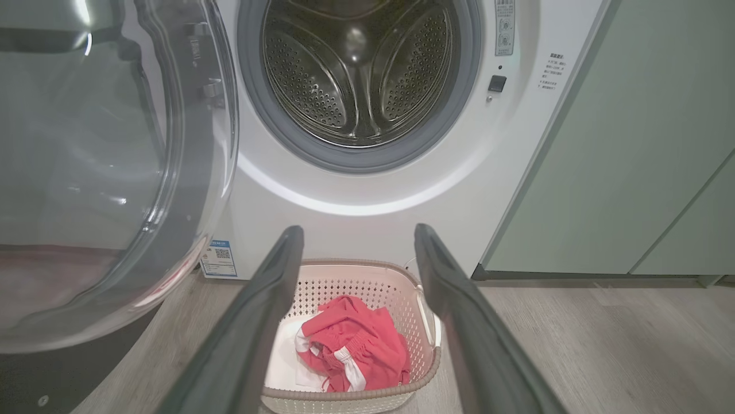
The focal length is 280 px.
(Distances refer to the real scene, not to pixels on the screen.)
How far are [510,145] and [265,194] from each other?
0.423 m

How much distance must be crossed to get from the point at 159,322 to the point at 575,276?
0.986m

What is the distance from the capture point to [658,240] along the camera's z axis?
2.142 ft

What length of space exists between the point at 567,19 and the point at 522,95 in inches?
4.03

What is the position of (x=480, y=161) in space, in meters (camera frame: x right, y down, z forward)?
(0.190, -0.096, 0.476)

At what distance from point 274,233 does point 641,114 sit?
683mm

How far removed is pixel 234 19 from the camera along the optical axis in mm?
354

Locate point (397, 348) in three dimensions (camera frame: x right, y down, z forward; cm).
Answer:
(5.0, 21.8, 47.2)

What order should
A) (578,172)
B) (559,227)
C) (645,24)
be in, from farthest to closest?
(559,227)
(578,172)
(645,24)

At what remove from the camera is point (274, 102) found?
426 mm

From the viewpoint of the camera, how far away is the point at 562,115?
0.452 meters

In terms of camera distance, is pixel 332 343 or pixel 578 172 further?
pixel 578 172

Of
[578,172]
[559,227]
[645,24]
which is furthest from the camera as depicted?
[559,227]

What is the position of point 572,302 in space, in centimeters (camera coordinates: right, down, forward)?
(55.2, 22.7, 74.3)

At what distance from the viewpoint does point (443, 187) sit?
0.510m

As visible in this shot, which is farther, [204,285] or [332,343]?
[204,285]

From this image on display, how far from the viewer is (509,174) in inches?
19.39

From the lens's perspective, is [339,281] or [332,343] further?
[339,281]

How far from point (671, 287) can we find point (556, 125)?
0.821 m

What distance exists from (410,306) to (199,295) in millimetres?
475

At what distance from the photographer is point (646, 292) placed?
79.9 centimetres

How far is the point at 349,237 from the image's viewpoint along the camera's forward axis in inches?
22.18

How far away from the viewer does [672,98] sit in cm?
43.8
